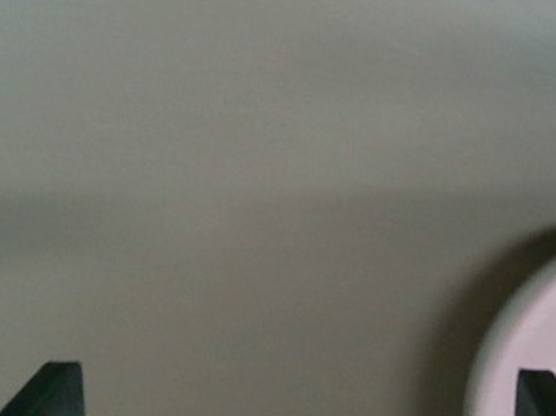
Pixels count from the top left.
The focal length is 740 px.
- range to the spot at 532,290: 355 millimeters
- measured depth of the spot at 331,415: 401 millimeters
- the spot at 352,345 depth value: 391 millimeters
